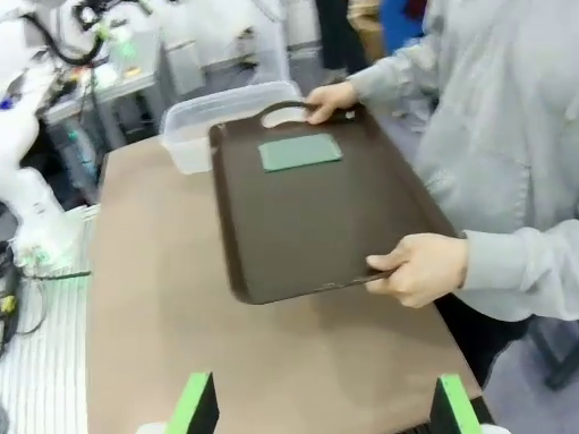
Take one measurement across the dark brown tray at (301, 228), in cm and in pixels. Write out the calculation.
True span ≈ 28.3 cm
Edge pixels: (219, 214), (414, 173)
Apparent span = √((414 - 219)² + (214 - 173)²) = 199 px
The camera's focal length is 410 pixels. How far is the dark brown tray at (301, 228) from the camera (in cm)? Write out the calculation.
Depth = focal length × true span / apparent span = 410 × 28.3 / 199 = 58.3 cm
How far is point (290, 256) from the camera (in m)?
0.50
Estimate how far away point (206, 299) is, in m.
0.69
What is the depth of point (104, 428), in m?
0.55
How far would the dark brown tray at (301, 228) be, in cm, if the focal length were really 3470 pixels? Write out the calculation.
Depth = focal length × true span / apparent span = 3470 × 28.3 / 199 = 493.5 cm
